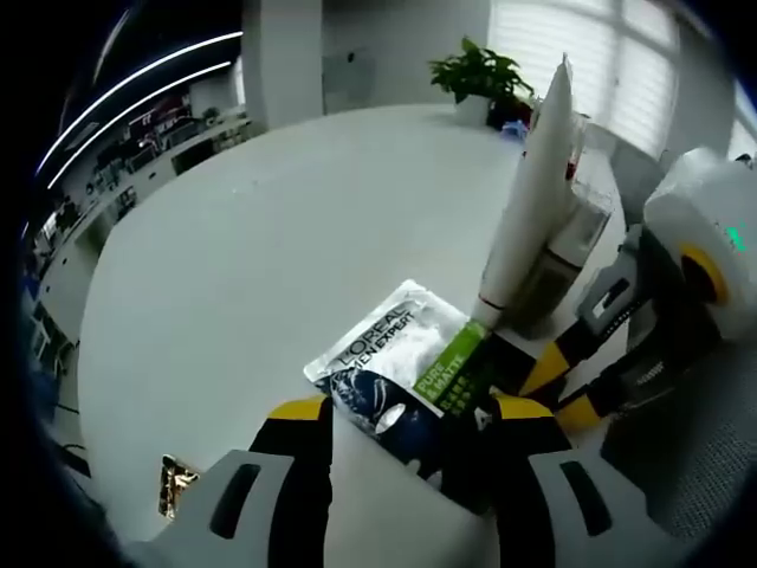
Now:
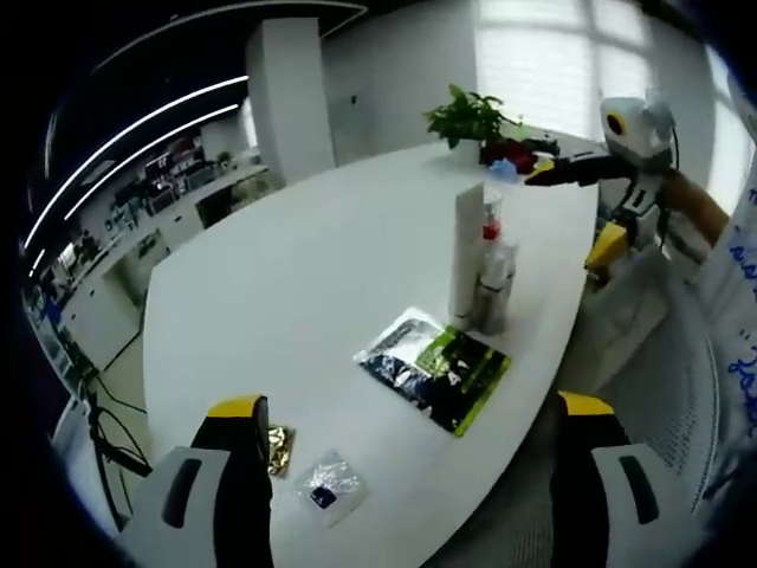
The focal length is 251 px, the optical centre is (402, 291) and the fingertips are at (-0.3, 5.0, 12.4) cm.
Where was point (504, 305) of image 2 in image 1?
[563, 294]
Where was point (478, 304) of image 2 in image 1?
[528, 288]
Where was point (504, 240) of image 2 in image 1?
[594, 186]
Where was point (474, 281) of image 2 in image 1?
[538, 247]
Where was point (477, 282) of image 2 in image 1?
[542, 249]
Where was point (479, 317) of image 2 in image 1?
[524, 309]
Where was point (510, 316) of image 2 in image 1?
[568, 311]
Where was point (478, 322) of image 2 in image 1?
[519, 316]
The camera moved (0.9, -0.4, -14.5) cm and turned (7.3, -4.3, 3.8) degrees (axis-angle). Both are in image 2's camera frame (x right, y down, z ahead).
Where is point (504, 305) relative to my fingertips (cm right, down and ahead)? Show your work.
In image 1: (563, 294)
Lens distortion: too large to triangulate
Estimated depth ≈ 30.5 cm
Right of the camera ≈ 13.1 cm
Down from the camera ≈ 1.8 cm
Offset = (right, down, depth) - fingertips = (13.1, 1.8, 30.5) - (-0.3, 5.0, 12.4) = (13.4, -3.2, 18.1) cm
If I closed now, would that point be between the fingertips? no
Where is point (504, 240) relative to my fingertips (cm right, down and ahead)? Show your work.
In image 1: (594, 186)
Lens distortion: too large to triangulate
Estimated depth ≈ 26.4 cm
Right of the camera ≈ 11.5 cm
Down from the camera ≈ -5.8 cm
Offset = (right, down, depth) - fingertips = (11.5, -5.8, 26.4) - (-0.3, 5.0, 12.4) = (11.8, -10.8, 14.0) cm
If I closed now, would that point be between the fingertips? no
